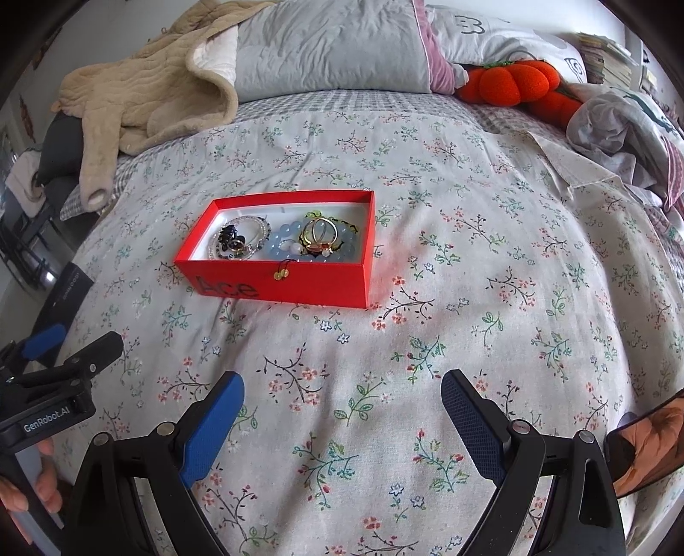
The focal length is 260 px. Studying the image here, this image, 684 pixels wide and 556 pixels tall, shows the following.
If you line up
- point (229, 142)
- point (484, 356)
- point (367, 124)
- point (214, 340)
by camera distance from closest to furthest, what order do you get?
1. point (484, 356)
2. point (214, 340)
3. point (367, 124)
4. point (229, 142)

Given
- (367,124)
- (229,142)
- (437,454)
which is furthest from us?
(229,142)

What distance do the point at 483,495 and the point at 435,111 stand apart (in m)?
0.604

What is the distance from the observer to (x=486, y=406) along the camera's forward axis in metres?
0.077

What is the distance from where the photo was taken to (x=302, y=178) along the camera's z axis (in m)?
0.336

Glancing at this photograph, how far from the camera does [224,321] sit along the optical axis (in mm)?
238

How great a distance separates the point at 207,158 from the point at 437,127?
461mm

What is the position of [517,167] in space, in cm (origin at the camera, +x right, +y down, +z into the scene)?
(30.5, -23.4, 34.5)

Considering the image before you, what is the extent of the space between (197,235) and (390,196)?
22.4 centimetres

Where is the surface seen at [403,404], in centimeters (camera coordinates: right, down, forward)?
(4.4, 7.5, 17.8)

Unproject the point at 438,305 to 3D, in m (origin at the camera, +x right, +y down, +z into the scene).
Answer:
(0.083, 0.004, 0.220)

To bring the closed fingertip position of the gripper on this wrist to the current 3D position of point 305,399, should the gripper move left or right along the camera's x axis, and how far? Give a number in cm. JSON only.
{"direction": "left", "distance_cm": 2.9}

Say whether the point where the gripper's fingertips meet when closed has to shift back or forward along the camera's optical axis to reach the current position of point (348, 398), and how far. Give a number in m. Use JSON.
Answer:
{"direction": "forward", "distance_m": 0.053}

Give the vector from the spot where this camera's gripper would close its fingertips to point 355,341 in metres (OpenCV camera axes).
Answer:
(0.008, -0.004, 0.081)

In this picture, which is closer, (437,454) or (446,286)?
(437,454)

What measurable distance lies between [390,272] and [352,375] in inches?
4.01

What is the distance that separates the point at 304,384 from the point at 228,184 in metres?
0.362

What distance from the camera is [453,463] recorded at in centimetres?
14.5

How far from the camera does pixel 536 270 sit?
0.221m

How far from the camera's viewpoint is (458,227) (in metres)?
0.268

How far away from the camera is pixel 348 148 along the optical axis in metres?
0.399

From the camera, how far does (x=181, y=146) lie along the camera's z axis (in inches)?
17.69

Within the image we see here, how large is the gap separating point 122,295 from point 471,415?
0.390 m

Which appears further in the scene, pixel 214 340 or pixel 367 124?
pixel 367 124

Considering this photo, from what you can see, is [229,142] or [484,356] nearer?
[484,356]

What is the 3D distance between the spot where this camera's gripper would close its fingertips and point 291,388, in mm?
79

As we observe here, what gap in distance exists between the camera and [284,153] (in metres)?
0.407
